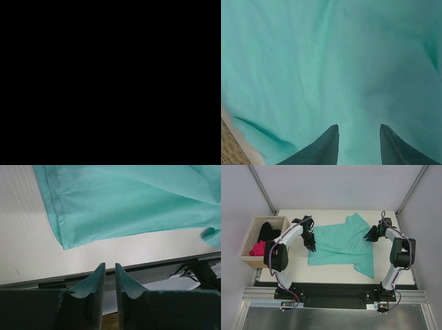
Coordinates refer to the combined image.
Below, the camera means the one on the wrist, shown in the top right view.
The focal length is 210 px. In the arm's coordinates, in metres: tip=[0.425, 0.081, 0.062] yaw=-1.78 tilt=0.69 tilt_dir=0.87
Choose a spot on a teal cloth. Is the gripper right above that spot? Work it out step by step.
Teal cloth: pixel (349, 54)
Going straight down, the gripper lands at: (387, 105)
Gap right in the image ≈ -0.036 m
Gap up in the image ≈ 0.037 m
Image right, in the arm's axes = (cos(yaw), sin(yaw)) = (cos(-1.78), sin(-1.78)) = (-0.208, -0.978)
Image up, in the arm's axes = (-sin(yaw), cos(yaw)) = (0.978, -0.208)
Move = gap right × image right + gap up × image up = -0.036 × (-0.208, -0.978) + 0.037 × (0.978, -0.208) = (0.044, 0.028) m
Target = tip + move = (0.425, 0.081) + (0.044, 0.028) = (0.469, 0.109) m
Distance to move = √(0.044² + 0.028²) = 0.052 m
Lined up (within 0.02 m)? 0.052 ≥ 0.02, so no
